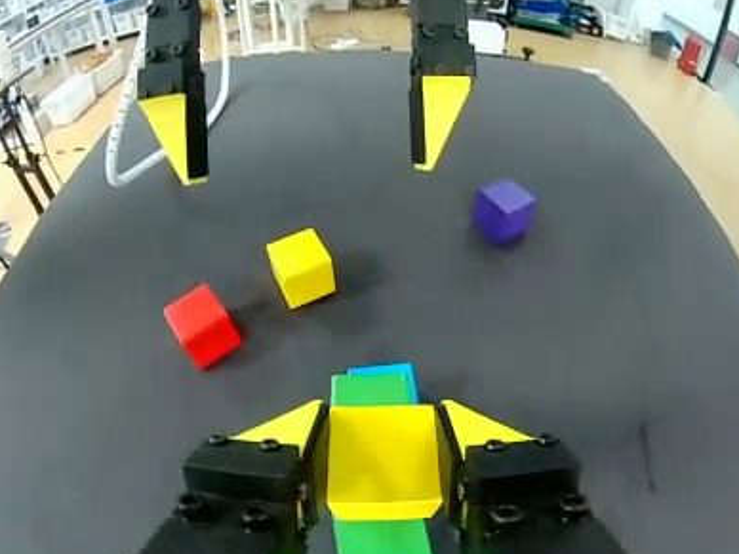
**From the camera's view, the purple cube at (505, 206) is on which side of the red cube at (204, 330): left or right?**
Right

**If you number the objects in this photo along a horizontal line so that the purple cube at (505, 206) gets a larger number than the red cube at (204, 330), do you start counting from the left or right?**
Left

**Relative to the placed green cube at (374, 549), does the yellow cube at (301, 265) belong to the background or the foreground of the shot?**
The background

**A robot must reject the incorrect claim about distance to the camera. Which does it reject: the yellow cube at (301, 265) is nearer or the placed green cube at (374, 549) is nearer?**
The yellow cube is nearer

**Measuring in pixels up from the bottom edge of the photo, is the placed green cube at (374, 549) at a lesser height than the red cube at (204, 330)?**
Yes

